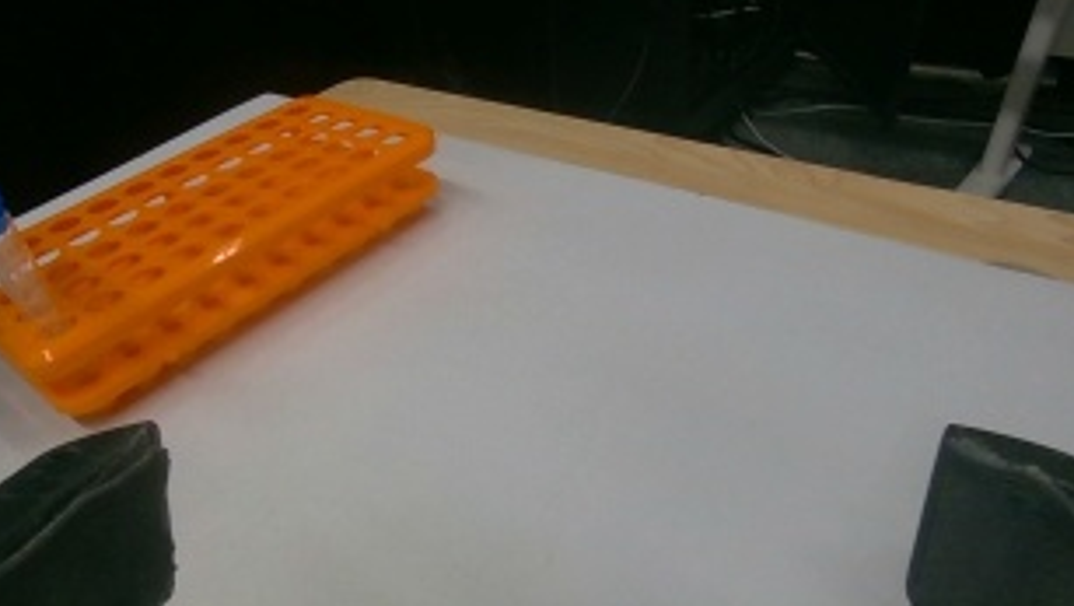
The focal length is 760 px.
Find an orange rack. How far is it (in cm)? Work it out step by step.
Location: (190, 246)
Edge pixels: (7, 355), (402, 123)
Span in the image = √((402 - 7)² + (355 - 123)²) = 458 px
Physical span ≈ 23.8 cm
Distance from the camera = focal length · physical span / span in the image = 760 · 23.8 / 458 = 39.5 cm
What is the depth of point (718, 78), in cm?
171.8
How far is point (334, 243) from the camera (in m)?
0.403
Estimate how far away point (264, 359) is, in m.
0.367
